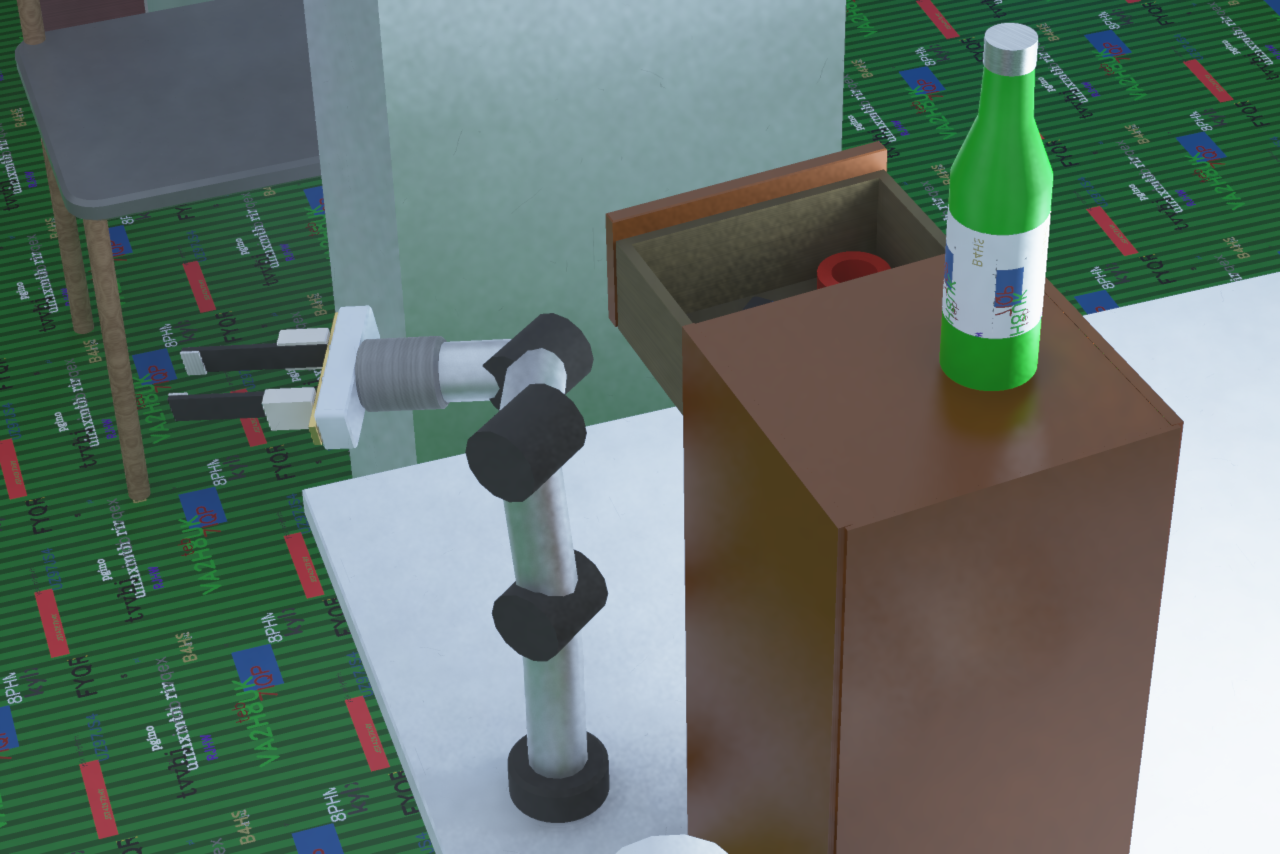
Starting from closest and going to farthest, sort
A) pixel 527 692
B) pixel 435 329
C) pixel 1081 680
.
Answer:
pixel 1081 680, pixel 527 692, pixel 435 329

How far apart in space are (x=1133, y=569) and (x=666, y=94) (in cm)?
128.2

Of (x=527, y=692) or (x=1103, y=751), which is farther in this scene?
(x=527, y=692)

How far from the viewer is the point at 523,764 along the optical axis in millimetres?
2191

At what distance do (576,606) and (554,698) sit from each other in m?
0.088

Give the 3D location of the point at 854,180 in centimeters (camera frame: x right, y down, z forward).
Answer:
(14.7, -16.9, 199.8)

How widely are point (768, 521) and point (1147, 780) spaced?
22.76 inches

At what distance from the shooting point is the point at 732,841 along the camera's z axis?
2.015 m

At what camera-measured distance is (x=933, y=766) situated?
1826mm

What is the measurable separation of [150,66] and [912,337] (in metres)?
2.054

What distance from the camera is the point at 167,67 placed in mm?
3665

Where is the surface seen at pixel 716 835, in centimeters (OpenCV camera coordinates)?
(5.4, 28.7, 204.6)

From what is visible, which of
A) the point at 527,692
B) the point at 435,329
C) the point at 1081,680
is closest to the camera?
the point at 1081,680

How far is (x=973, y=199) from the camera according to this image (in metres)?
1.688

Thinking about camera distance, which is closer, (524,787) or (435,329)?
(524,787)

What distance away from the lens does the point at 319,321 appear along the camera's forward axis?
4013 mm

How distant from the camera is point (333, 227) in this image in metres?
3.358

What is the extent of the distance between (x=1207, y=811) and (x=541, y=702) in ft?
1.673

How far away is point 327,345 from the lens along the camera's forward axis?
2.205 metres

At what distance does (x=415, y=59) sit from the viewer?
2850 mm

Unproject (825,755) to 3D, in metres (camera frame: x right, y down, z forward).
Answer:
(0.114, 0.202, 1.793)

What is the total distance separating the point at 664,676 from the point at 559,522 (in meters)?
0.315
